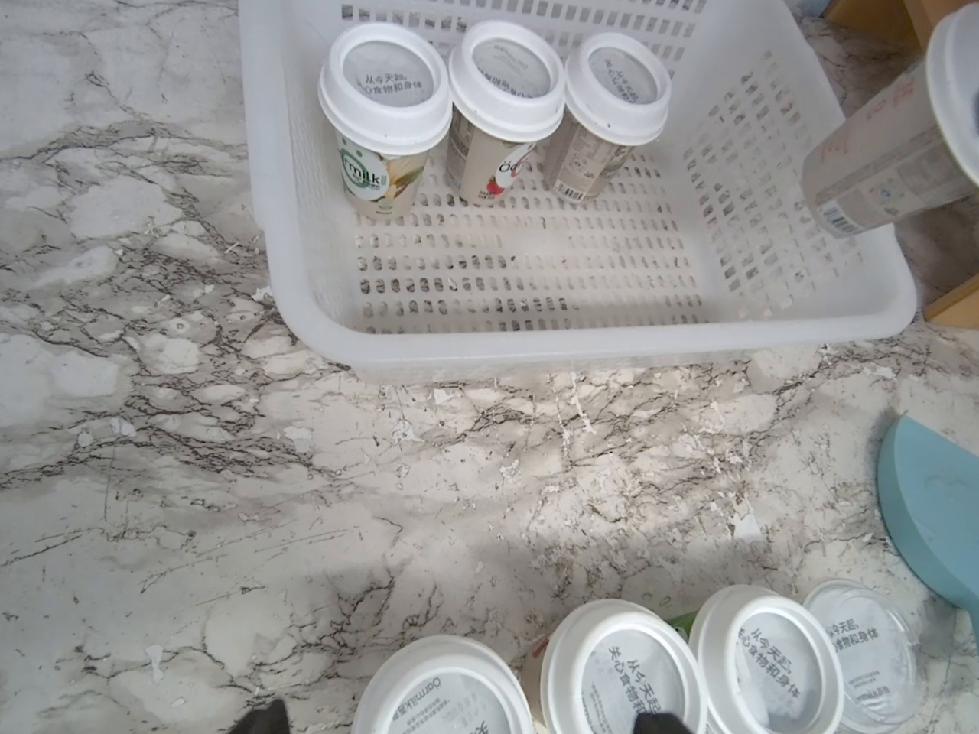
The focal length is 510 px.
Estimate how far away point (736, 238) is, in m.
0.352
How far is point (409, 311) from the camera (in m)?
0.326
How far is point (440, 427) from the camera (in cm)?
31.1
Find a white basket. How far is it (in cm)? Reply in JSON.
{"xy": [693, 267], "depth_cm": 38.9}
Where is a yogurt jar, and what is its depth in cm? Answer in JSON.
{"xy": [382, 76], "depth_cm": 27.4}
